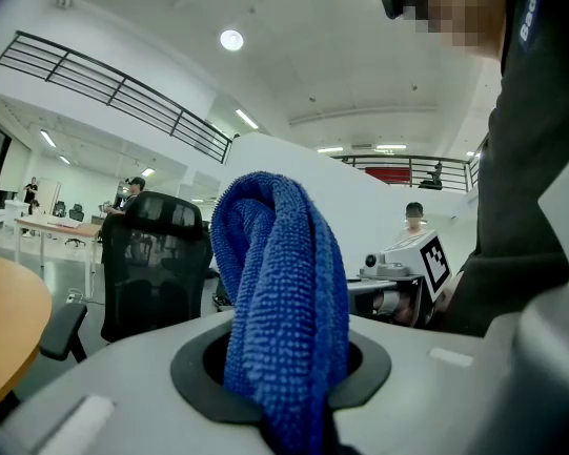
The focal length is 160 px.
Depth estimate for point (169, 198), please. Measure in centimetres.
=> 61.4 cm
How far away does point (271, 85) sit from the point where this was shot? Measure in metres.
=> 3.852 m
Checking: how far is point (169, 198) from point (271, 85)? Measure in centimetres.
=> 528.6 cm
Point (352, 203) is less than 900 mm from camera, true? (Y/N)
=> N
